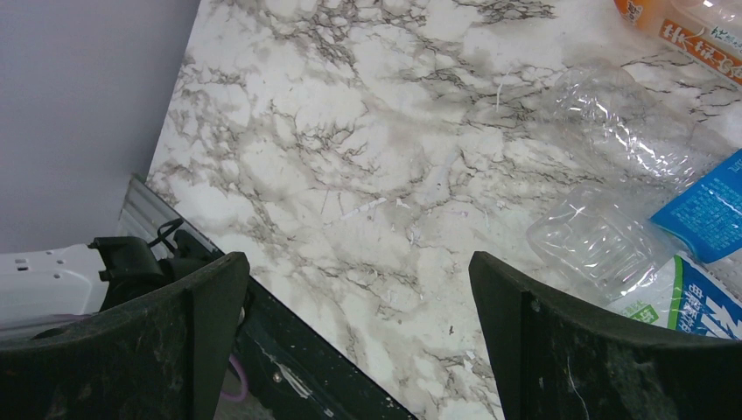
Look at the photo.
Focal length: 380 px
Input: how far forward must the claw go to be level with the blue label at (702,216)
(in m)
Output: Roughly 0.048 metres
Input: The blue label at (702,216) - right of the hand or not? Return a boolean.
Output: True
